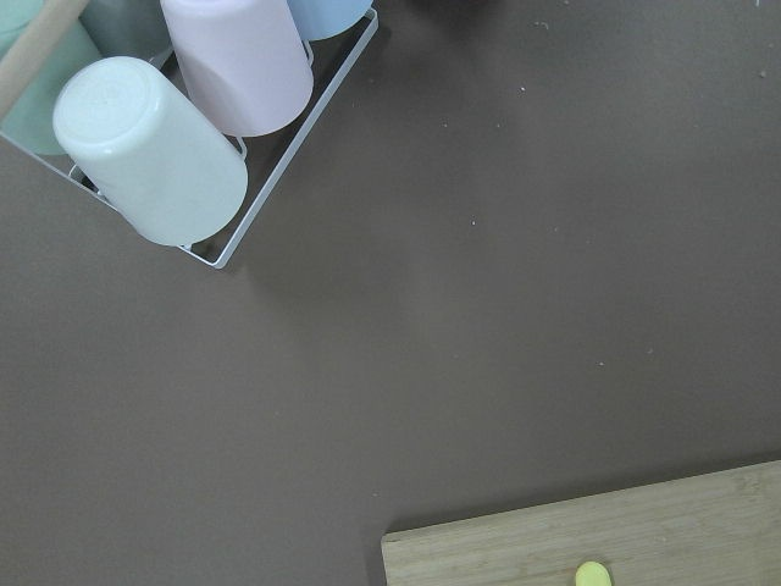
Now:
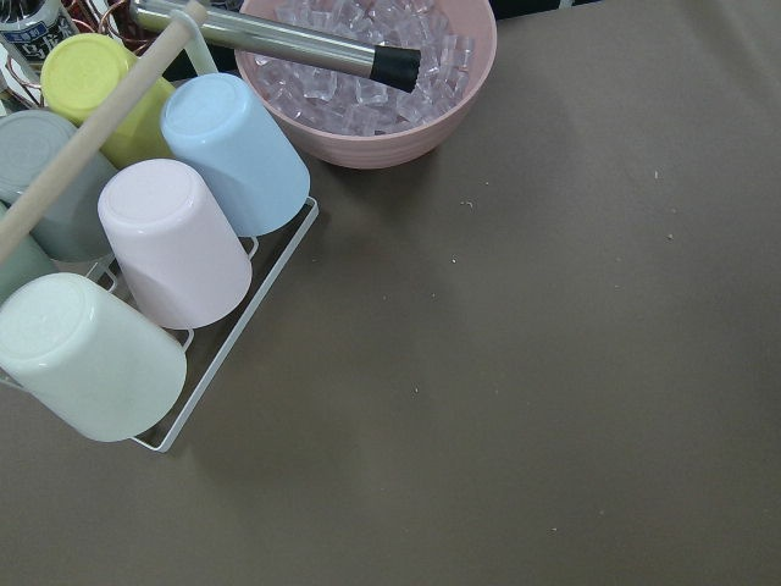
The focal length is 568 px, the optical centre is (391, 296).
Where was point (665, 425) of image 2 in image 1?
[726, 273]
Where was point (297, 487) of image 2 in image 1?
[349, 309]
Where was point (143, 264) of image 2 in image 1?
[205, 54]
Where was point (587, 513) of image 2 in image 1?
[635, 351]
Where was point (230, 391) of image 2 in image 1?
[283, 213]
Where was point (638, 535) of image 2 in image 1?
[683, 374]
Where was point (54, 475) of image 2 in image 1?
[113, 284]
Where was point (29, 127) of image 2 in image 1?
out of view
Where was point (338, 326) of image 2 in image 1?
[395, 153]
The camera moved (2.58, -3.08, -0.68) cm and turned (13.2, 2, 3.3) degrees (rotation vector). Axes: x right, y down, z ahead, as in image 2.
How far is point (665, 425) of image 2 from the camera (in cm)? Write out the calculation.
Same point in image 1: (726, 273)
Lens distortion: small
With the camera's turn undone = (726, 273) rotated by (-13.2, -2, -3.3) degrees = (706, 385)
Parallax in x = 706 - 665 = 41 px
Pixels from centre = 706 - 391 = 315 px
Depth = (focal length * move right - pixels from centre * move ahead) / parallax = (568 * 2.58 - 315 * (-0.68)) / 41 = (1465.44 - (-214.2)) / 41 = 1679.64 / 41 = 41.0 cm
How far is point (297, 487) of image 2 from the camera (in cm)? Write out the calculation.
Same point in image 1: (349, 309)
Lens distortion: small
With the camera's turn undone = (349, 309) rotated by (-13.2, -2, -3.3) degrees = (332, 446)
Parallax in y = 446 - 487 = -41 px
Pixels from centre = 446 - 296 = 150 px
Depth = (focal length * move down - pixels from centre * move ahead) / parallax = (568 * (-3.08) - 150 * (-0.68)) / (-41) = (-1749.44 - (-102)) / (-41) = -1647.44 / (-41) = 40.2 cm
